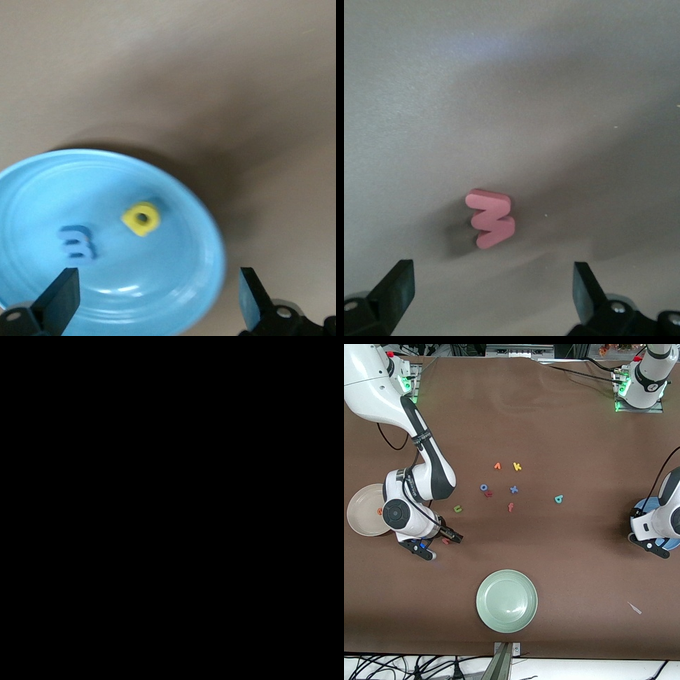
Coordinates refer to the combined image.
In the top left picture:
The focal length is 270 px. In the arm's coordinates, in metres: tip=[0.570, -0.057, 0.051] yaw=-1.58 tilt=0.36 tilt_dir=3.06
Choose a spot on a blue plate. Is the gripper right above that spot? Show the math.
Blue plate: at (15, 203)
Going straight down, the gripper lands at: (165, 219)
Error right in the picture ≈ -0.115 m
Error up in the picture ≈ 0.017 m
Picture right, in the arm's axes = (cos(yaw), sin(yaw)) = (cos(-1.58), sin(-1.58)) = (-0.009, -1.000)
Picture up, in the arm's axes = (-sin(yaw), cos(yaw)) = (1.000, -0.009)
Move = error right * picture right + error up * picture up = -0.115 * (-0.009, -1.000) + 0.017 * (1.000, -0.009) = (0.018, 0.115) m
New position = tip + move = (0.570, -0.057) + (0.018, 0.115) = (0.588, 0.058) m
Length of the move = sqrt(0.018^2 + 0.115^2) = 0.116 m
Lined up (within 0.02 m)? 0.116 >= 0.02, so no
